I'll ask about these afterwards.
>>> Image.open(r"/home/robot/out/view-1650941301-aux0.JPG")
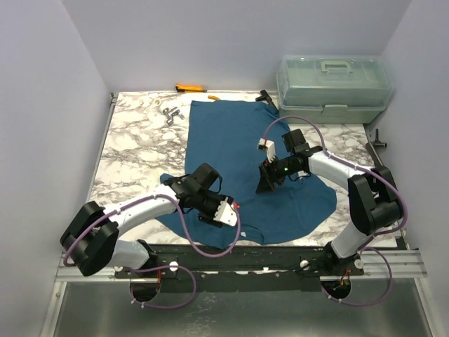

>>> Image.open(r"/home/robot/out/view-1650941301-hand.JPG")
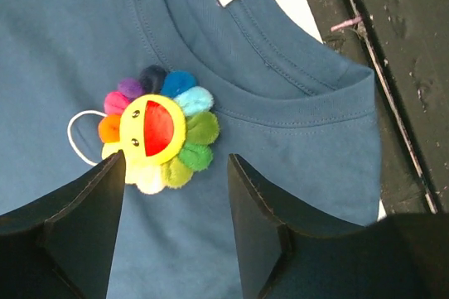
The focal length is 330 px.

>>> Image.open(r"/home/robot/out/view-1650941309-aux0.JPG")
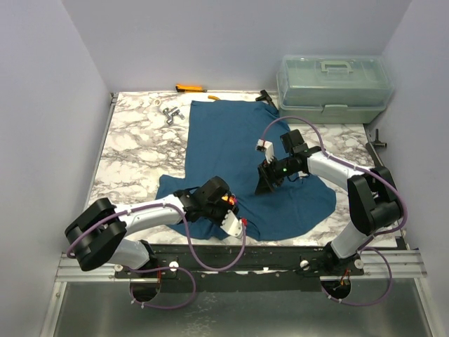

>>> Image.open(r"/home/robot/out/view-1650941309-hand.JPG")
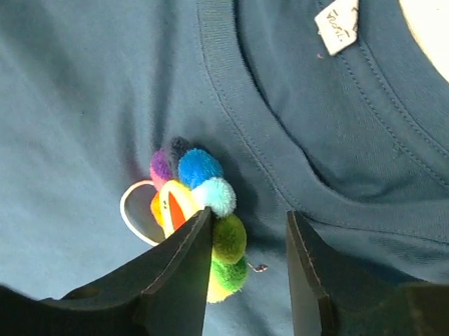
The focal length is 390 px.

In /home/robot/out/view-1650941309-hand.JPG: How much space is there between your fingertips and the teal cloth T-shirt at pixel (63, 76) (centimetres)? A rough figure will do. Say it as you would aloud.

thirteen centimetres

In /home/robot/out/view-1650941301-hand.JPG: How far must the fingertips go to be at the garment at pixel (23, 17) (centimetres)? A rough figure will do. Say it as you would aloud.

fourteen centimetres

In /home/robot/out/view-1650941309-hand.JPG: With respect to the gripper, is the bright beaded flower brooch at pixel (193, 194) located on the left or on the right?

left

